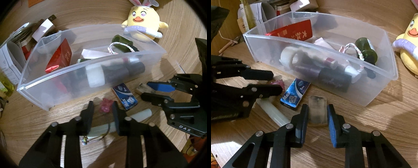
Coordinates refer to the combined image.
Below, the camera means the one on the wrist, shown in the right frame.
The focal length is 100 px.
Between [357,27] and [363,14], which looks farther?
[363,14]

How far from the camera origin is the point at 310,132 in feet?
0.37

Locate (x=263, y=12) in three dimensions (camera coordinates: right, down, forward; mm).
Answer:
(-159, -219, 215)

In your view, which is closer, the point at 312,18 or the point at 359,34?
the point at 359,34

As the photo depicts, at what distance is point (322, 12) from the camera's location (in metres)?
0.29

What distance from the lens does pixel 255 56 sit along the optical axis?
0.19 m

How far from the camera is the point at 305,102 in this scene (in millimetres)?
141

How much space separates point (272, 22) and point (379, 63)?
0.25m

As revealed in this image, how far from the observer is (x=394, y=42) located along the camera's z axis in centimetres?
18.2

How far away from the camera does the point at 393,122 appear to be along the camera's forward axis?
10.8 cm

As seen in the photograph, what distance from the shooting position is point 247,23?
25.2 cm

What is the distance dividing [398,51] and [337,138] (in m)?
0.31

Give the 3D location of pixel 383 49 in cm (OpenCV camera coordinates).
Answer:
(12.2, -6.1, 13.5)

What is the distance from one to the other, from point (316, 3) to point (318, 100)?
1.126 ft

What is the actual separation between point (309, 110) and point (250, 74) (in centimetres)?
10.9

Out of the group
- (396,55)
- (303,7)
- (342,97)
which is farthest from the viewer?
(303,7)

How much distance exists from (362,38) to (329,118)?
0.17 m

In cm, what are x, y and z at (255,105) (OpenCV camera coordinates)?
(-9.5, 3.6, 13.7)

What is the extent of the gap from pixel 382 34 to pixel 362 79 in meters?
0.16

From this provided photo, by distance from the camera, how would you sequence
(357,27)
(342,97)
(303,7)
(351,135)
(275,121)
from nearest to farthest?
1. (351,135)
2. (275,121)
3. (342,97)
4. (357,27)
5. (303,7)

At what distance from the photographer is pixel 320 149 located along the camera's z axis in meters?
0.10

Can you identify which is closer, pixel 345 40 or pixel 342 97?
pixel 342 97

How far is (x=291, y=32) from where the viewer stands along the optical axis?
19.5 cm
